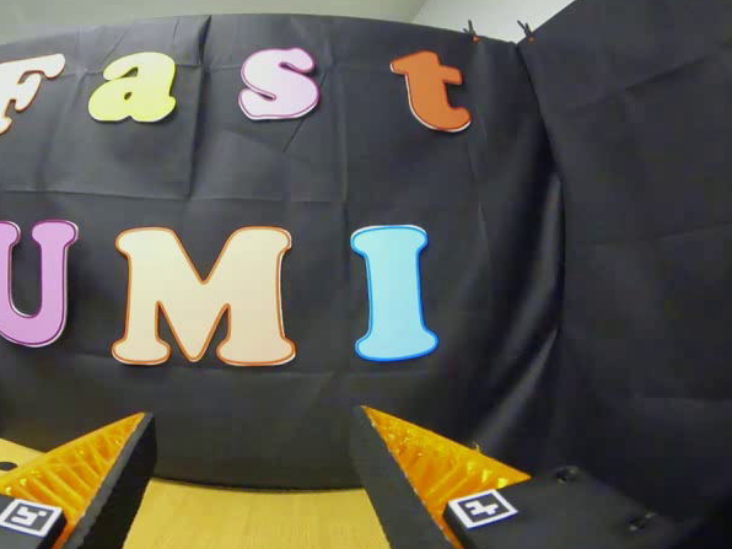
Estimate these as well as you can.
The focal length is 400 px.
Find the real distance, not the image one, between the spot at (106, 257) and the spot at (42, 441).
about 501 mm
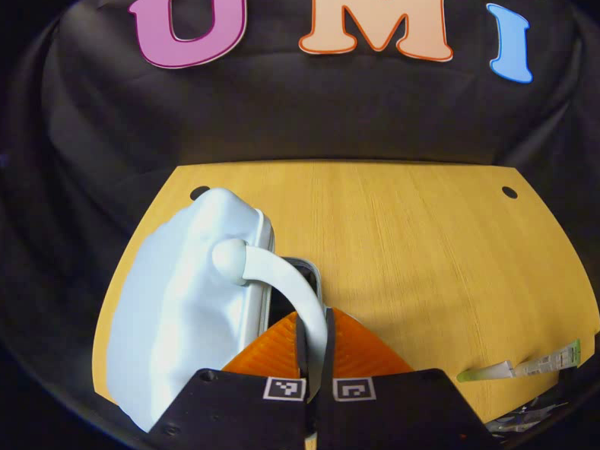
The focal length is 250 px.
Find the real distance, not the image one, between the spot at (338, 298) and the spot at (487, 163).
about 623 mm
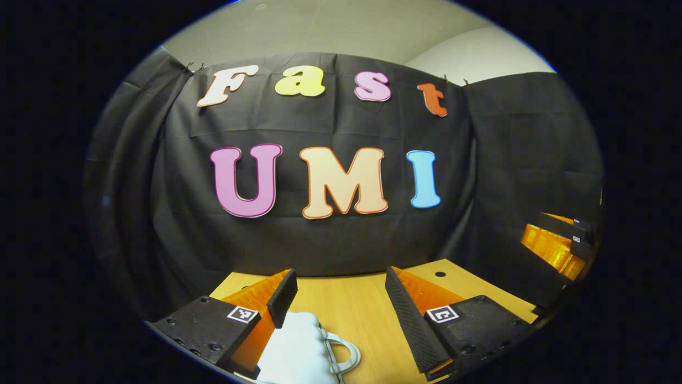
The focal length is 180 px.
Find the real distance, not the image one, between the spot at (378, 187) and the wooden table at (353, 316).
about 559 mm
